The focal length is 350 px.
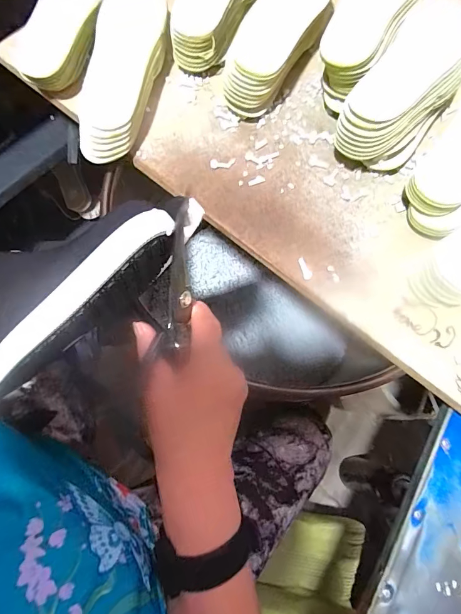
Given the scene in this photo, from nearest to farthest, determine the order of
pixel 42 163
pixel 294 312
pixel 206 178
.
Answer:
pixel 206 178, pixel 42 163, pixel 294 312

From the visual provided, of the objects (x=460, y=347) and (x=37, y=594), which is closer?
(x=37, y=594)

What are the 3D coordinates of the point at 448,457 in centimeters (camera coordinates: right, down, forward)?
(25.4, 17.5, 41.0)

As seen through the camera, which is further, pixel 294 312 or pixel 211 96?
pixel 294 312

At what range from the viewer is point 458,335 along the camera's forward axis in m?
0.41

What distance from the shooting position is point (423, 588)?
0.37 meters

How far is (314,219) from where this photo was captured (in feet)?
1.45

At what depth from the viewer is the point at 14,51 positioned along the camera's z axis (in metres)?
0.51

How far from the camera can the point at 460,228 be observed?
416 mm

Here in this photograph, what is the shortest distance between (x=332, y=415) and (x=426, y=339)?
25.84 inches

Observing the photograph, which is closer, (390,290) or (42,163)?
(390,290)

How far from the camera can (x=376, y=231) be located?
0.44 m

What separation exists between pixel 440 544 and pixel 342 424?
61.5 centimetres

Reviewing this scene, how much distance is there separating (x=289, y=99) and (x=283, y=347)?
0.54 m

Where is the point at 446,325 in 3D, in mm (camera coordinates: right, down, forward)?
(249, 21, 406)

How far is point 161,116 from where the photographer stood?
48.4cm

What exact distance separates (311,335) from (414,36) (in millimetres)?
594

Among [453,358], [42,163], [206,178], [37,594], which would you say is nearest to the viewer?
[37,594]

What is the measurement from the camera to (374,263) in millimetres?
427

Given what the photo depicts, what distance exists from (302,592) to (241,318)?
575 millimetres

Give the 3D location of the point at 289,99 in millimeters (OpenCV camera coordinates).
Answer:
(82, -289, 489)

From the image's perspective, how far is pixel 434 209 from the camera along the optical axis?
15.77 inches

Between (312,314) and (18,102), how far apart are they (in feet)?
2.66
